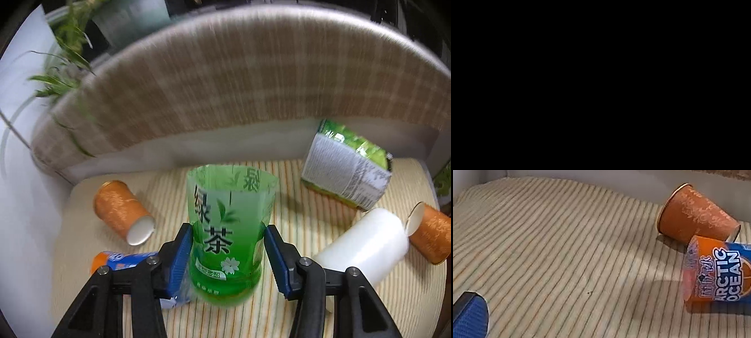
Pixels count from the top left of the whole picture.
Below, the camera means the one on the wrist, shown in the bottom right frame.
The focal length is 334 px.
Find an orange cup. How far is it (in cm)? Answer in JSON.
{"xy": [697, 216], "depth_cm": 37.1}
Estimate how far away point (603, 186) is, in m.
0.520
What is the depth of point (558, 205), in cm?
45.7
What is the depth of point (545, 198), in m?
0.471
